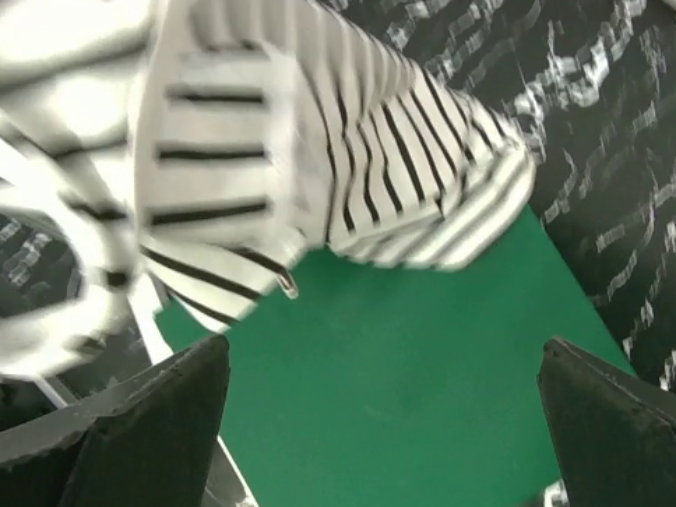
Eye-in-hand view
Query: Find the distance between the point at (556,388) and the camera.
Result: 13.0 centimetres
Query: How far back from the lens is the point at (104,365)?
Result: 56.9 centimetres
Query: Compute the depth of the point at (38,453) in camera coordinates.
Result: 7.8 centimetres
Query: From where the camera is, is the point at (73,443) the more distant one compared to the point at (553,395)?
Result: No
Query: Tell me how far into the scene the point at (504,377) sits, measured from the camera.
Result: 41.0 centimetres
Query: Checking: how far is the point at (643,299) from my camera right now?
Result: 42.0 centimetres
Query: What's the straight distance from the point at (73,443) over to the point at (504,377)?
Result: 37.4 centimetres
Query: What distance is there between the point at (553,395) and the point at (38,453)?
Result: 11.0 centimetres
